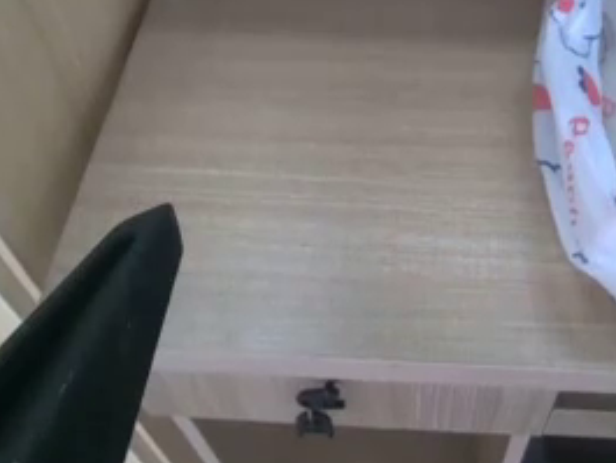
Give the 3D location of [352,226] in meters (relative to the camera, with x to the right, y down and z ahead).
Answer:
(0.027, -0.002, 0.487)

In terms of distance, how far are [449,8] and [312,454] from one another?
617 mm

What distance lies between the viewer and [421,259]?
0.47 meters

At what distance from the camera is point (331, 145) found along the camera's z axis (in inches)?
20.77

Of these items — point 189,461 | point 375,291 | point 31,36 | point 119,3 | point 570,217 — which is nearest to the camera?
point 570,217

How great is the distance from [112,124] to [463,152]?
0.24m

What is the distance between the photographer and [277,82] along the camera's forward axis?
22.30 inches

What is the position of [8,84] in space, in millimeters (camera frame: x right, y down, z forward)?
(-174, -85, 479)

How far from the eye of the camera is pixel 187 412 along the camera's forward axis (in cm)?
56.5

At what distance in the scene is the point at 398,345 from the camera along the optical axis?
17.16 inches

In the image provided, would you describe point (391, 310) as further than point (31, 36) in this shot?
No

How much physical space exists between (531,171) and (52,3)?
1.059 ft

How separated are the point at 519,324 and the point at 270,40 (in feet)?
0.95

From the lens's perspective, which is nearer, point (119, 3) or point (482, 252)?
point (482, 252)

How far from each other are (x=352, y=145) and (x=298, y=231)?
3.06 inches

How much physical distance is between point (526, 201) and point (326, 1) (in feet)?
0.79

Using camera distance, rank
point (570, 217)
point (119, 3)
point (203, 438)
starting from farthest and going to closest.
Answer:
point (203, 438) → point (119, 3) → point (570, 217)

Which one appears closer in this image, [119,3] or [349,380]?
[349,380]

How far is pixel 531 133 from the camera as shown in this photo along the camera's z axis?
1.713 ft

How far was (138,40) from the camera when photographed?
1.979ft

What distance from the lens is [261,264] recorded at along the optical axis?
1.562 feet

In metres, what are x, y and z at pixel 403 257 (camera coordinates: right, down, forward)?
(0.057, 0.016, 0.471)

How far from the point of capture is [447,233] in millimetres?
478
